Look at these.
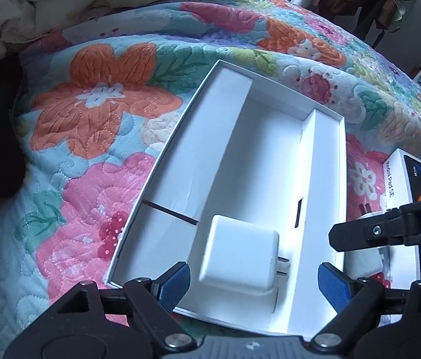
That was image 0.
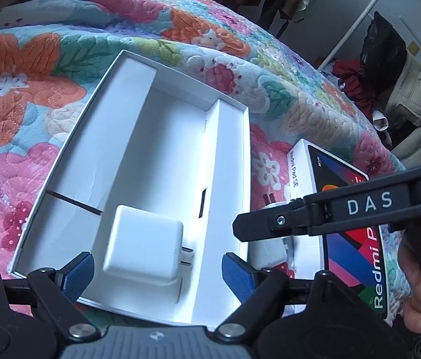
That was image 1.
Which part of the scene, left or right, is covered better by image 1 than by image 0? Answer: Right.
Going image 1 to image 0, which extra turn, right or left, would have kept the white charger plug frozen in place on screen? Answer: Right.
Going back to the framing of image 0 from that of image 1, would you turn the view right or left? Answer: Left.
